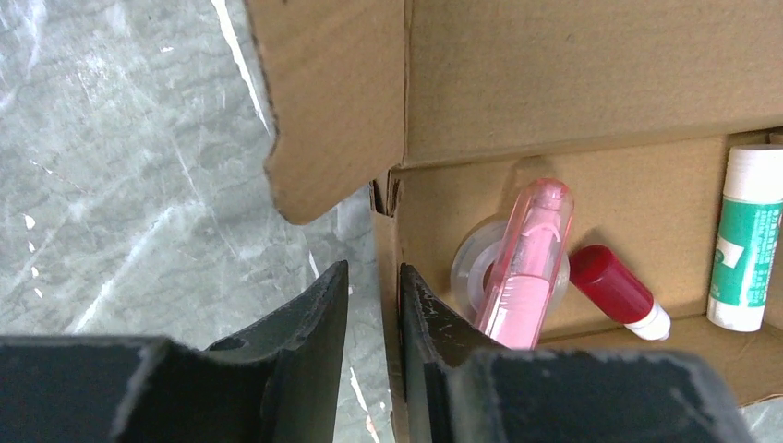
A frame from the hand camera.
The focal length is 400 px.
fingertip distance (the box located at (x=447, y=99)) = 7 centimeters.
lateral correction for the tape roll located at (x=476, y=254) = Right by 4 centimeters.
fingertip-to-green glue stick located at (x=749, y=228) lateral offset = Right by 16 centimeters.
